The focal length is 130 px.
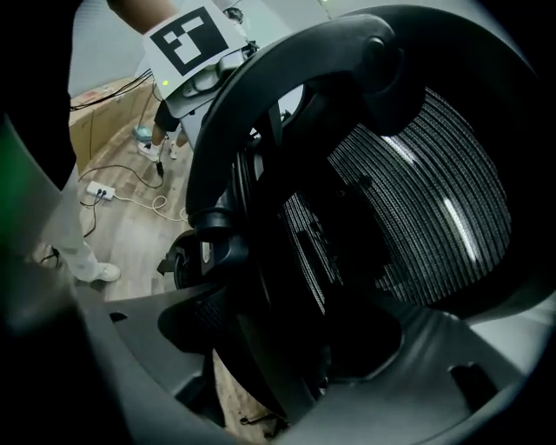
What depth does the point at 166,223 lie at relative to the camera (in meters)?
0.910

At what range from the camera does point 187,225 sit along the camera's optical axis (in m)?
1.059

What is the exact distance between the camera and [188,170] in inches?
52.26

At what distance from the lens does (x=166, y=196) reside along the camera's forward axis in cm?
99.6

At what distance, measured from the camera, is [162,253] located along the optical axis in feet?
2.593

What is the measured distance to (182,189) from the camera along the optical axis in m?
1.179

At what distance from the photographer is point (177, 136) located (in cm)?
109.4

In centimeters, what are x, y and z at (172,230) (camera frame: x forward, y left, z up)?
(93.2, 90.0, -8.7)

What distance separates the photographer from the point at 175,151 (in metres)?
1.202

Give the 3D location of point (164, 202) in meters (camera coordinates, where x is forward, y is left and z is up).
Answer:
(0.966, 1.036, 0.167)

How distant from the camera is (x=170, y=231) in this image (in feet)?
3.003
